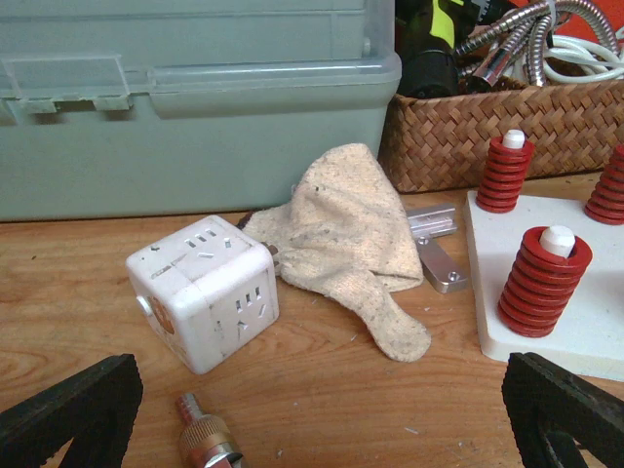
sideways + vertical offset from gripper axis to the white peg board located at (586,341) right by 138 millimeters, down by 61 millimeters
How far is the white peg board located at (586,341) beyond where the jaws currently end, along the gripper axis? 83 millimeters
